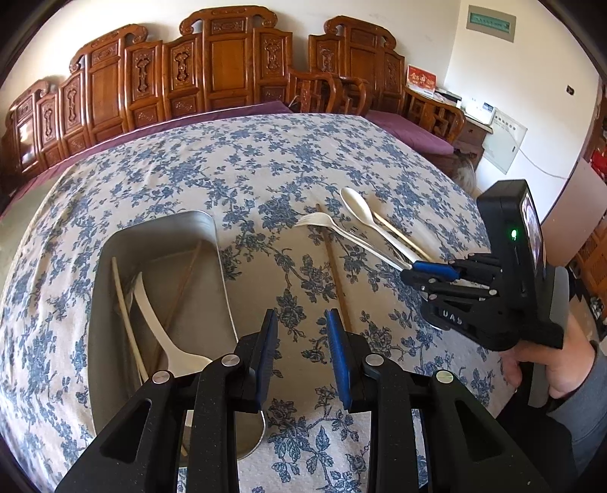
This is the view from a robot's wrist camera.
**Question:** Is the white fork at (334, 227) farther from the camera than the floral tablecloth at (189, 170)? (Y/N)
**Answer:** N

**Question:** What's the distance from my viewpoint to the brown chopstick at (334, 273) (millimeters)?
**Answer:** The camera is 243 mm from the brown chopstick at (334, 273).

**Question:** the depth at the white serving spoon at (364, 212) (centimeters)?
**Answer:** Maybe 30.8 cm.

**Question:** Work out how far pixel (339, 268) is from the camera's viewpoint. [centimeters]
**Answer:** Its depth is about 24.8 cm.

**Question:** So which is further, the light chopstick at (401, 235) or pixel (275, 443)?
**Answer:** The light chopstick at (401, 235).

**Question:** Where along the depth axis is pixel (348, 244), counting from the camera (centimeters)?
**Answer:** Around 27.4 cm.

